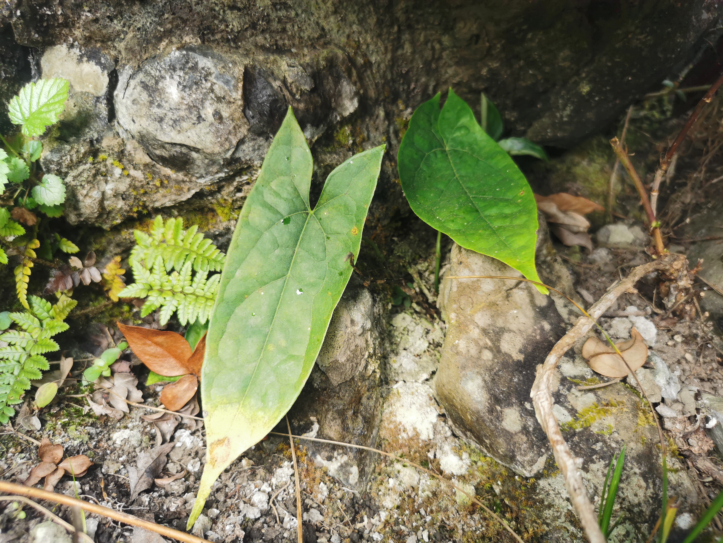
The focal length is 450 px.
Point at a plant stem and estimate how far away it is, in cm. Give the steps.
Location: (640, 193)
Opposite edges: (616, 137), (664, 250)
Size in pixels = sqrt((664 - 616)^2 + (250 - 137)^2) = 123 px
Actual size: about 5.9 cm
Depth = focal length * actual size / size in pixels = 450 * 5.9 / 123 = 21.6 cm
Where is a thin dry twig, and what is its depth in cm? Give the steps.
Location: (617, 166)
Opposite edges: (610, 221), (630, 104)
Size in pixels = sqrt((630 - 610)^2 + (221 - 104)^2) = 119 px
Actual size: about 7.0 cm
Depth = focal length * actual size / size in pixels = 450 * 7.0 / 119 = 26.5 cm
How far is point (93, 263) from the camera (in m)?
0.213
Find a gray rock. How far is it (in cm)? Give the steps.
Location: (499, 352)
Opposite edges: (497, 459), (501, 263)
Size in pixels = sqrt((501 - 497)^2 + (459 - 263)^2) = 196 px
Actual size: about 8.5 cm
Depth = focal length * actual size / size in pixels = 450 * 8.5 / 196 = 19.5 cm
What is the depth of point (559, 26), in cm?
23.1
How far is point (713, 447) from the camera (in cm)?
17.7
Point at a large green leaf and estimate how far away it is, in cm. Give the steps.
Location: (278, 294)
Opposite edges: (188, 526), (301, 132)
Size in pixels = sqrt((301 - 188)^2 + (526 - 132)^2) = 410 px
Actual size: about 16.0 cm
Depth = focal length * actual size / size in pixels = 450 * 16.0 / 410 = 17.6 cm
